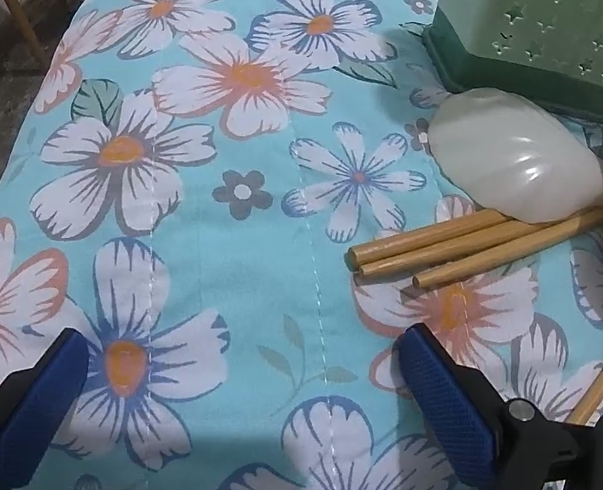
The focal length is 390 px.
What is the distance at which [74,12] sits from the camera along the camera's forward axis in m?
0.951

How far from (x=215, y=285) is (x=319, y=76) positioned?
0.097 meters

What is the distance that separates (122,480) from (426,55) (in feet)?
0.686

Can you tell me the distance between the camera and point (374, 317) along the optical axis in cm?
11.3

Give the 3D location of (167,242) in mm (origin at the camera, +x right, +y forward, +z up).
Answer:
(-41, 114, 1)

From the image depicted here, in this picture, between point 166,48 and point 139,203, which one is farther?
point 166,48

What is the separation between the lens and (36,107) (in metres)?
0.142

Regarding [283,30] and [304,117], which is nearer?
[304,117]

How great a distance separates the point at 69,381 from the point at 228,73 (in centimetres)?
12.8

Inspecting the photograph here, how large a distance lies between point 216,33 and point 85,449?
174 millimetres

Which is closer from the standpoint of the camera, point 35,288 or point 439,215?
point 35,288

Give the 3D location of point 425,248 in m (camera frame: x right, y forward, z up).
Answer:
(0.040, 0.120, -0.001)

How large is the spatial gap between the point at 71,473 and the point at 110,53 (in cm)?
17.1

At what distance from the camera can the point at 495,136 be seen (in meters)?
0.134

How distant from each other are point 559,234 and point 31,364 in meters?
0.188

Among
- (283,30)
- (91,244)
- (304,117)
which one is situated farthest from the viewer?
(283,30)

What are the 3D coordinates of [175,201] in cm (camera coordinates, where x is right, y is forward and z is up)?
(-4.0, 12.0, 1.4)

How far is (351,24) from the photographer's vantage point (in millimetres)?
172

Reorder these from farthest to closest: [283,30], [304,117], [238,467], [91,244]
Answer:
[283,30] > [304,117] > [91,244] > [238,467]

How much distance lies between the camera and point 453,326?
0.371 ft

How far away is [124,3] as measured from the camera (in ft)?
0.541

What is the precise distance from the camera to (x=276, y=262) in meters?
0.116

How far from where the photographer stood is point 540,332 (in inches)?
4.41
